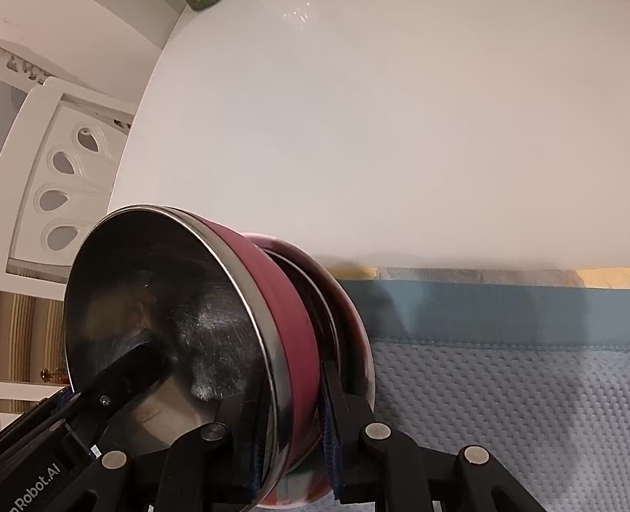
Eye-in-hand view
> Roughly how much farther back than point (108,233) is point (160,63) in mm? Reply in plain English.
Looks like 293 millimetres.
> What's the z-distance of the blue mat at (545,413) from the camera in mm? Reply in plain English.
Somewhere near 128 millimetres.
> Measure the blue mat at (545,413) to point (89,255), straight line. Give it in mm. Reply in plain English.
Around 248 millimetres, point to point.
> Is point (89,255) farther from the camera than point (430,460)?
Yes.
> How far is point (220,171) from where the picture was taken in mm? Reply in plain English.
Roughly 274 millimetres from the viewpoint.
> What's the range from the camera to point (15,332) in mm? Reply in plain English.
885 millimetres.
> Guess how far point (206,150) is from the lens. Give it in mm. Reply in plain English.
Looks like 291 millimetres.
